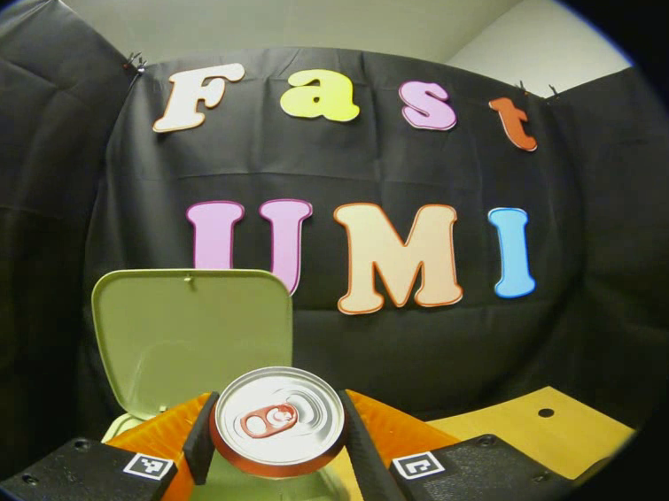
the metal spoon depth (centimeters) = metal spoon not visible
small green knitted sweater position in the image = no small green knitted sweater visible
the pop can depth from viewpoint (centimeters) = 9.5
